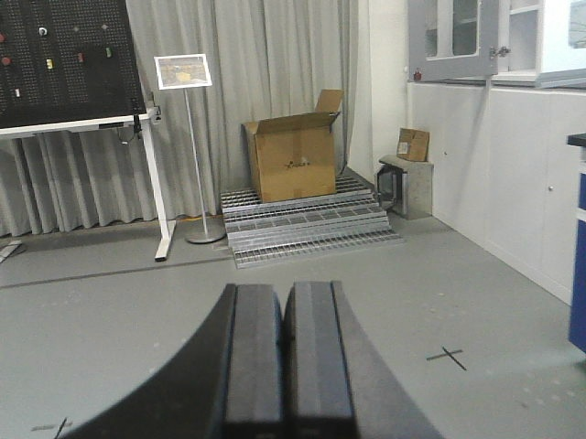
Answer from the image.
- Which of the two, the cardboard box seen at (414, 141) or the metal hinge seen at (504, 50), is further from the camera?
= cardboard box
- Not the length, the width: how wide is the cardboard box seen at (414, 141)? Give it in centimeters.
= 19.6
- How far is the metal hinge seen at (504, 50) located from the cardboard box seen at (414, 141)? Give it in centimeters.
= 84.5
